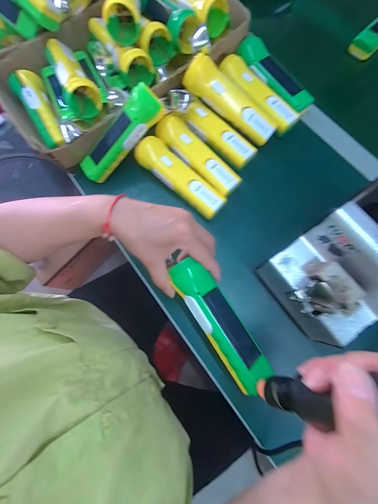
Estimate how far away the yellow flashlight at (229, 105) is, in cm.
36.8
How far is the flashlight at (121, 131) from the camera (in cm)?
36.5
